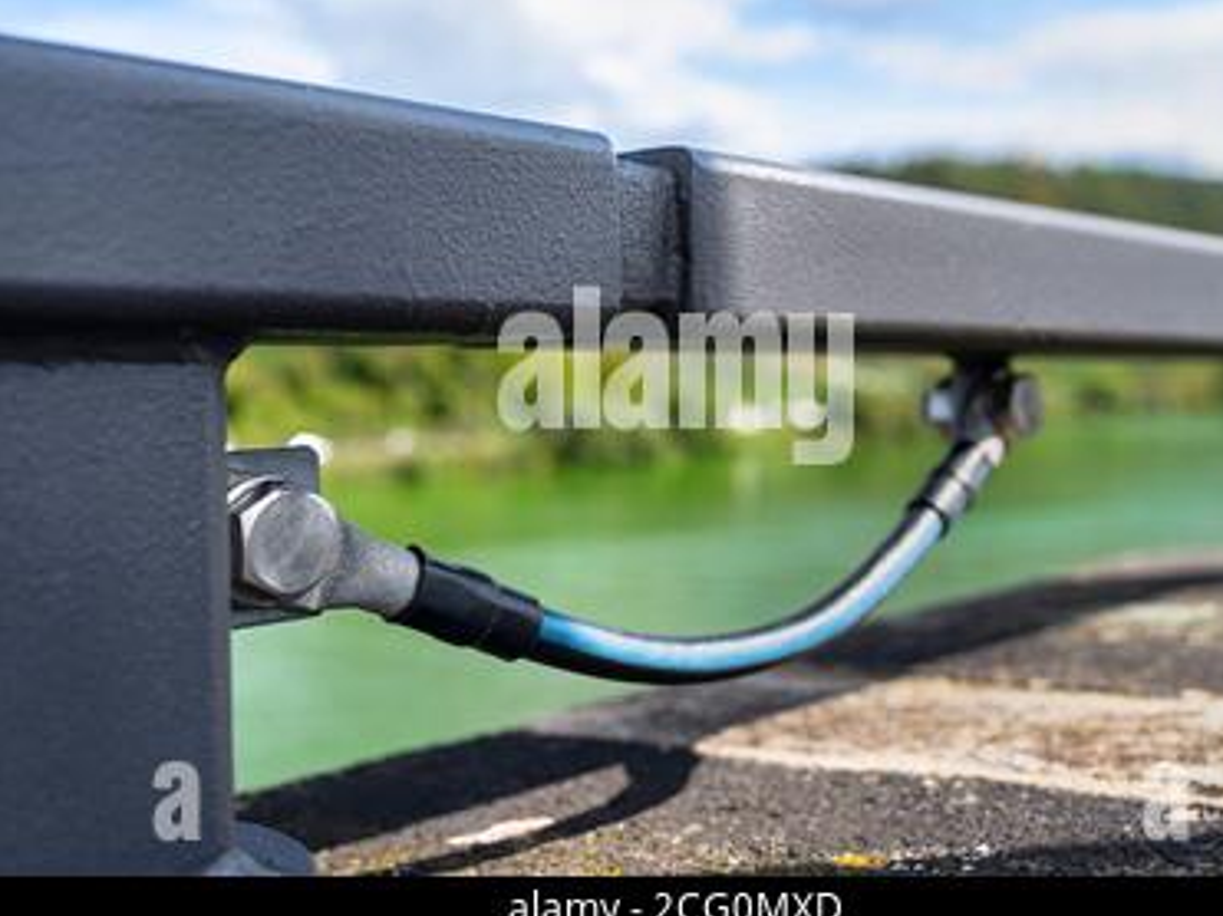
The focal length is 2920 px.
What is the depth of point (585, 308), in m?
0.563
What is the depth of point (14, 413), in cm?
48.7
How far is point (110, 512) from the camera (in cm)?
49.7
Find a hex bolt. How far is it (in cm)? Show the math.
Location: (288, 542)
Edge pixels: (278, 598), (295, 489)
Size in the image = √((295 - 278)² + (598 - 489)²) = 110 px
True size ≈ 2.0 cm
Distance = focal length × true size / size in the image = 2920 × 2.0 / 110 = 53.1 cm
